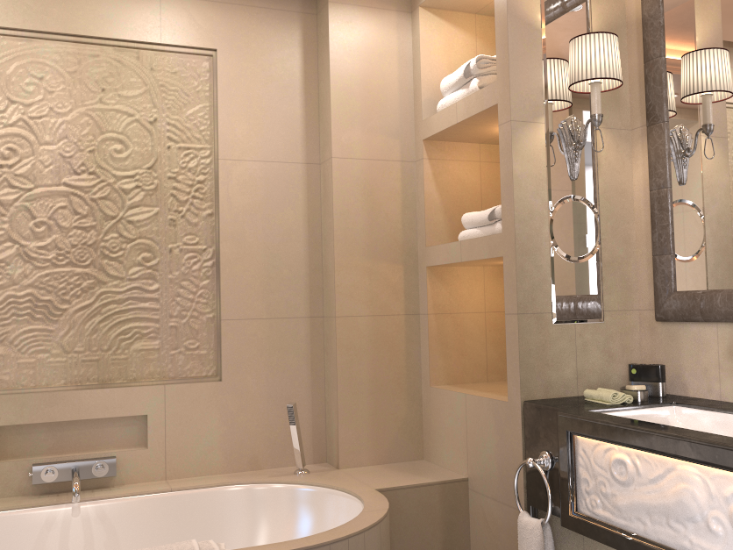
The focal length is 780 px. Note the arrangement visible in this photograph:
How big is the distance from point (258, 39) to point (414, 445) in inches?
70.2

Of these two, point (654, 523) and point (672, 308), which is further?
point (672, 308)

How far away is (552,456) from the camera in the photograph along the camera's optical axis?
235 cm

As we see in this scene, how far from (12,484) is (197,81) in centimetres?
165

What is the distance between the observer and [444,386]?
3.14m

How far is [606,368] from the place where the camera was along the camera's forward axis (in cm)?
265

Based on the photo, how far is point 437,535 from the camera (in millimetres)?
2803

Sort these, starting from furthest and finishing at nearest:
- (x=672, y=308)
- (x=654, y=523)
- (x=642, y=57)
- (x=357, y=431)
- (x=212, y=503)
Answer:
(x=357, y=431), (x=212, y=503), (x=642, y=57), (x=672, y=308), (x=654, y=523)

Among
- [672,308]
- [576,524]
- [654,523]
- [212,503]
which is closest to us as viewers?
[654,523]

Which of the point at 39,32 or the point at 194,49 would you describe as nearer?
the point at 39,32

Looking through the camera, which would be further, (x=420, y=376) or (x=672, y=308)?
(x=420, y=376)

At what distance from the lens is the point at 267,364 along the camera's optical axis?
3.15 meters

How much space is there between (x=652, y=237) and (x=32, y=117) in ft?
7.42

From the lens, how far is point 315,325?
3.23 metres

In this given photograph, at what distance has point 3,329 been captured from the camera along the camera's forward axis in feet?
9.33

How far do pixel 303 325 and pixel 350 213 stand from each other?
50 centimetres

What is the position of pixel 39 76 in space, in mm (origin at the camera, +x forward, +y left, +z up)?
(2919, 1209, 735)

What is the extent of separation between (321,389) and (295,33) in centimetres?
149

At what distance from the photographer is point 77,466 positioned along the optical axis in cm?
284

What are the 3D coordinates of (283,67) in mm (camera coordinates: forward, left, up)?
(3232, 343, 863)

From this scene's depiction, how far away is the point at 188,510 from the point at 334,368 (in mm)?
753

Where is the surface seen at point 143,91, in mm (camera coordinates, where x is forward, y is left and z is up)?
(3050, 867, 713)

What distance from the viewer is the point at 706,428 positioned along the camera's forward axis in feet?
7.35
